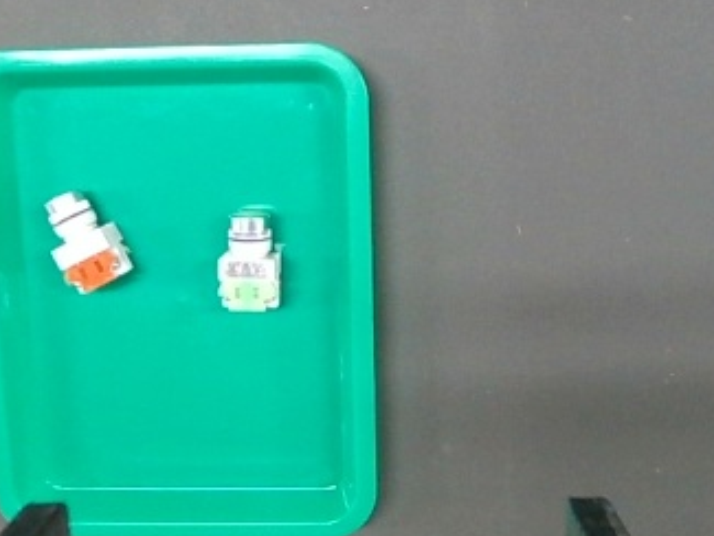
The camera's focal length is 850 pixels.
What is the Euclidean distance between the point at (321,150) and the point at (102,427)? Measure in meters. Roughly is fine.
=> Roughly 0.25 m in a straight line.
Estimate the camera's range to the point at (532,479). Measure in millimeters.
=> 600 mm.
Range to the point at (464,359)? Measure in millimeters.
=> About 585 mm.
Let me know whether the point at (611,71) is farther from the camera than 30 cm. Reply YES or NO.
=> YES
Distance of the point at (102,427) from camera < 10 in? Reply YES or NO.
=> NO
